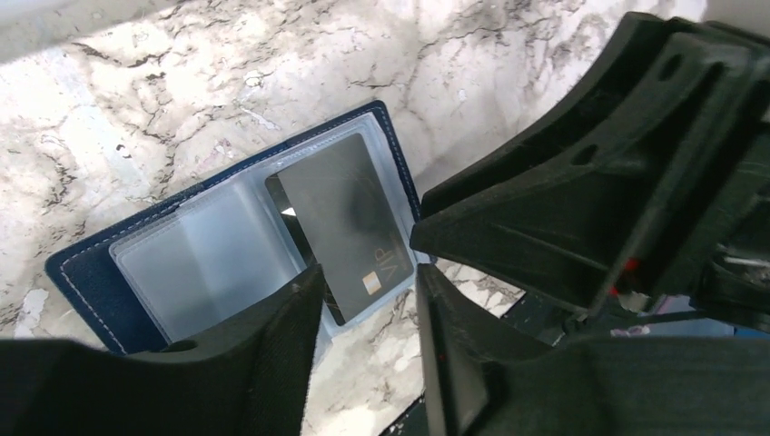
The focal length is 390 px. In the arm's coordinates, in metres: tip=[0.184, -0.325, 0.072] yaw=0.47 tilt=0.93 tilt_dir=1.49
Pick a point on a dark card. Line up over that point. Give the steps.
Dark card: at (339, 218)
Spot straight below the gripper: (313, 251)
Offset right in the image ~ 0.013 m
Offset up in the image ~ 0.015 m
Image right, in the arm's axes = (cos(yaw), sin(yaw)) = (cos(0.47), sin(0.47)) = (0.892, 0.453)
Image up, in the arm's axes = (-sin(yaw), cos(yaw)) = (-0.453, 0.892)
Move = offset right * image right + offset up * image up = 0.013 * (0.892, 0.453) + 0.015 * (-0.453, 0.892) = (0.005, 0.019) m
Goal = tip + move = (0.184, -0.325) + (0.005, 0.019) = (0.189, -0.306) m
Distance to move = sqrt(0.005**2 + 0.019**2) = 0.01965 m
Lined up before the move (within 0.02 m)? 0.01965 < 0.02, so yes
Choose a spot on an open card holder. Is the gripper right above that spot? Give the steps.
Open card holder: at (80, 278)
Spot straight below the gripper: (313, 251)
Offset right in the image ~ -0.090 m
Offset up in the image ~ 0.000 m
Image right, in the arm's axes = (cos(yaw), sin(yaw)) = (cos(0.47), sin(0.47)) = (0.892, 0.453)
Image up, in the arm's axes = (-sin(yaw), cos(yaw)) = (-0.453, 0.892)
Move = offset right * image right + offset up * image up = -0.090 * (0.892, 0.453) + 0.000 * (-0.453, 0.892) = (-0.080, -0.041) m
Goal = tip + move = (0.184, -0.325) + (-0.080, -0.041) = (0.104, -0.366) m
Distance to move = sqrt((-0.080)**2 + (-0.041)**2) = 0.090 m
Lined up (within 0.02 m)? 0.090 >= 0.02, so no
